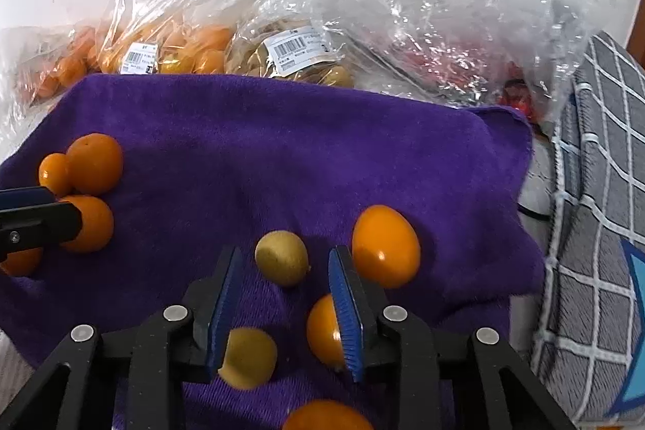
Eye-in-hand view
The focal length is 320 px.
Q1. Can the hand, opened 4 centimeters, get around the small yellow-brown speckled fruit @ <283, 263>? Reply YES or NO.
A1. YES

